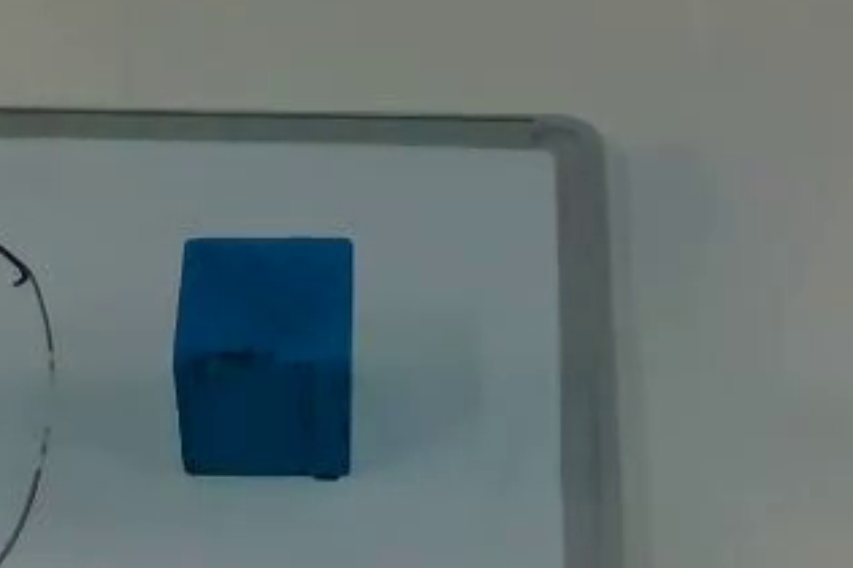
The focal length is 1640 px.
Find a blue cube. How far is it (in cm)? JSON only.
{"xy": [269, 306], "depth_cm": 45.9}
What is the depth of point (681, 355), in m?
0.515
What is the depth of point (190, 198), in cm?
56.9
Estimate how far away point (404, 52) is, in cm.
62.4
